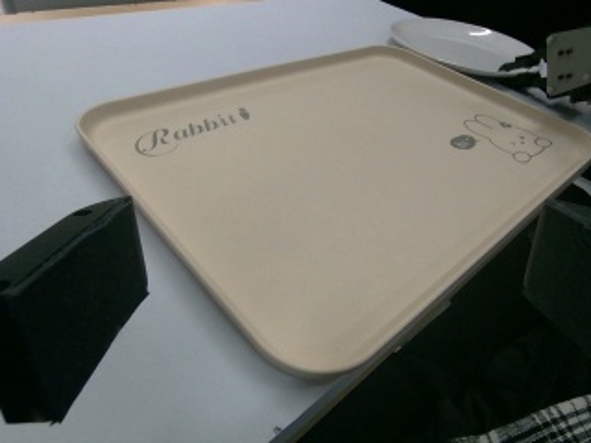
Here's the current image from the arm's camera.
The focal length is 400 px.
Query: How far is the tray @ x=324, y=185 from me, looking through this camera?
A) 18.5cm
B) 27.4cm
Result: B)
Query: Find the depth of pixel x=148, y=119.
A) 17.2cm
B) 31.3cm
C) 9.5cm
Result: B)
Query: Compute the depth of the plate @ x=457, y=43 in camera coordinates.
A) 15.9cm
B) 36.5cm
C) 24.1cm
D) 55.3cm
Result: D)
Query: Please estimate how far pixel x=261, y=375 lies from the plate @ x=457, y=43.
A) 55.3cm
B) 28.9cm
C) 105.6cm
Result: A)
